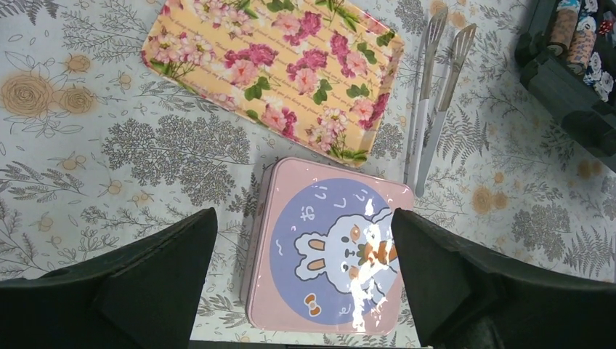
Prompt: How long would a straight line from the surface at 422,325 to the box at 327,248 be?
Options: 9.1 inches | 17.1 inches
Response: 9.1 inches

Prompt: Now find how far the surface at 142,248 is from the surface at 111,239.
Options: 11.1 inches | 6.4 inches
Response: 11.1 inches

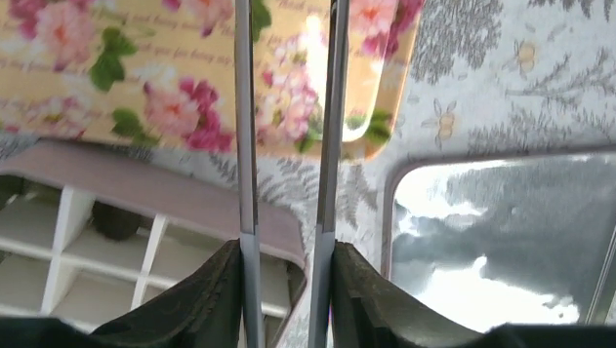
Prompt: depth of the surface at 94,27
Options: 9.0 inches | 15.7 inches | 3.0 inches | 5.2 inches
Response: 9.0 inches

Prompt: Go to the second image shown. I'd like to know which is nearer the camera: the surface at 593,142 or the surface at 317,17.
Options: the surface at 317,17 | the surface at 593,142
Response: the surface at 317,17

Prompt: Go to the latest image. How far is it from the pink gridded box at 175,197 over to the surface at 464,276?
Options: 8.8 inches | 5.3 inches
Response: 8.8 inches

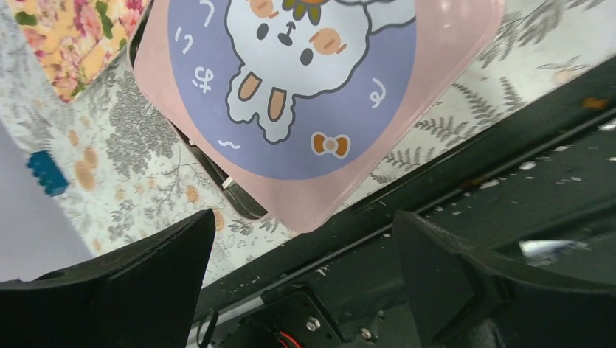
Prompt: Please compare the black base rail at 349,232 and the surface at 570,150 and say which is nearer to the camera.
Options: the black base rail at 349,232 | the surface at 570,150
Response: the surface at 570,150

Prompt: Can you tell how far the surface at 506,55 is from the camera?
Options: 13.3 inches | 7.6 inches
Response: 7.6 inches

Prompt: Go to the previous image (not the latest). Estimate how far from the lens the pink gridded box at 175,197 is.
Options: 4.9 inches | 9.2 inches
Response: 9.2 inches

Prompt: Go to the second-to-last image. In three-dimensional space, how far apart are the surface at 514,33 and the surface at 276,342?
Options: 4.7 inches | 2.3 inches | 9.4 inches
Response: 9.4 inches

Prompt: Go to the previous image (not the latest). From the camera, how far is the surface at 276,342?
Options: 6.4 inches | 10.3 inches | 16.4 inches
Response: 10.3 inches

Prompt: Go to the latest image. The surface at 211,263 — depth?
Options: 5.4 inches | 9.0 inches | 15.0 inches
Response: 15.0 inches

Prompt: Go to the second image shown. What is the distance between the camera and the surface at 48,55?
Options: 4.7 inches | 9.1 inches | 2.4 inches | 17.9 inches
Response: 9.1 inches

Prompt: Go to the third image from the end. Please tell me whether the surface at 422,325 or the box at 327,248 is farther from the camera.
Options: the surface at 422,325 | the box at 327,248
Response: the box at 327,248

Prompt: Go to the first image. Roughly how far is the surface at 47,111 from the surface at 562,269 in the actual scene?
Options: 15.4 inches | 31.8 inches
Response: 31.8 inches

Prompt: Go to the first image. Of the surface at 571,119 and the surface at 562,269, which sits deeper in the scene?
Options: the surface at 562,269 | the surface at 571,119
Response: the surface at 562,269

